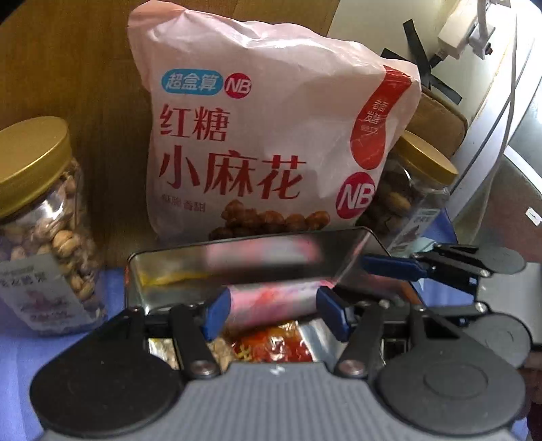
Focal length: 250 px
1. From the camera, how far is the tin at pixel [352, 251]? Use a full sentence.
The range from the camera to the tin at pixel [352, 251] is 228mm.
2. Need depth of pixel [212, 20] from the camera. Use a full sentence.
Seen from the camera, pixel [212, 20] lies at a depth of 105mm.
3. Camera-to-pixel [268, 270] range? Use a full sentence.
In this image, the depth of pixel [268, 270] is roughly 193mm.
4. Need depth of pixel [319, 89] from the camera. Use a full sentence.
Pixel [319, 89] lies at roughly 139mm from the camera.
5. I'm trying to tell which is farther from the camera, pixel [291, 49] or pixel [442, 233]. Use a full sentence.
Of pixel [291, 49] and pixel [442, 233], the camera is farther from pixel [442, 233].
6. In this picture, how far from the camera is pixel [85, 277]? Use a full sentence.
From the look of it, pixel [85, 277] is 136mm from the camera.
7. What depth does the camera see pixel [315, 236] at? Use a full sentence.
From where the picture was taken, pixel [315, 236] is about 201mm away.
